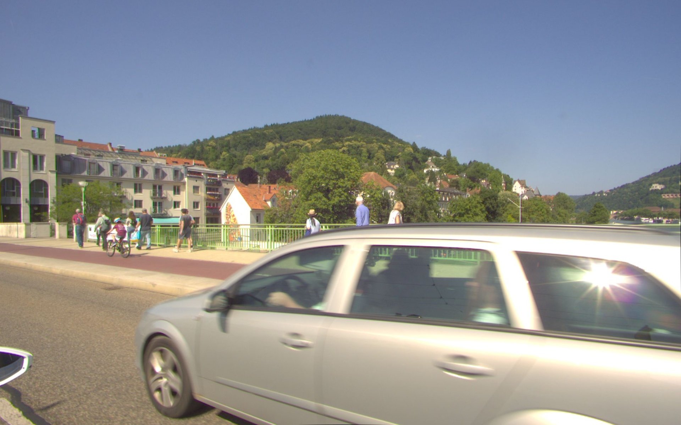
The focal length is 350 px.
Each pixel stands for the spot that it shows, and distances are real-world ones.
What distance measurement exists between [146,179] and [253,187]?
17.4 meters

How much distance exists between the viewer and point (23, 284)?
8.51m

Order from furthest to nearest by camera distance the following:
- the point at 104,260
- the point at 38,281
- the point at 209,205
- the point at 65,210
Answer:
1. the point at 209,205
2. the point at 65,210
3. the point at 104,260
4. the point at 38,281

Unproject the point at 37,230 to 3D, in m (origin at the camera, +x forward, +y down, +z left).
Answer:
(25.96, 0.84, 22.65)

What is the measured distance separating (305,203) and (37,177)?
3877 centimetres

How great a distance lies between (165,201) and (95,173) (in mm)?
10866

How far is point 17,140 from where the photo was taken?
45242mm

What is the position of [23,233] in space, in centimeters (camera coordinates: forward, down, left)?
(2582, 106, 2352)

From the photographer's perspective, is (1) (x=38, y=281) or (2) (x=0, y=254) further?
(2) (x=0, y=254)

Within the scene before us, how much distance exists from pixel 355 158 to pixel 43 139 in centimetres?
4246

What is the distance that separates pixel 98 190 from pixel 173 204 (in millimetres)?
17607

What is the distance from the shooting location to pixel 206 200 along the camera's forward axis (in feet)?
216

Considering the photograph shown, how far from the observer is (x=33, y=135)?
152ft

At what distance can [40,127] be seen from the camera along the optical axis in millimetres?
47095

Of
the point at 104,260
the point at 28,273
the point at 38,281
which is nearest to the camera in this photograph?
the point at 38,281

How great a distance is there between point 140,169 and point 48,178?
12.5 m

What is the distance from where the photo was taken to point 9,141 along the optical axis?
4460 centimetres

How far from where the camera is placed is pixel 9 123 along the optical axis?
151 ft

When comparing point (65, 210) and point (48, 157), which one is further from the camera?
point (48, 157)

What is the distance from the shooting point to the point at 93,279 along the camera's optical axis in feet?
29.7

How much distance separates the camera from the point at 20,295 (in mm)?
7161

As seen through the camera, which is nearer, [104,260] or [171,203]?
[104,260]

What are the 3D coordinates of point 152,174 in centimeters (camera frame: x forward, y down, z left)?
(5923, -738, 3211)
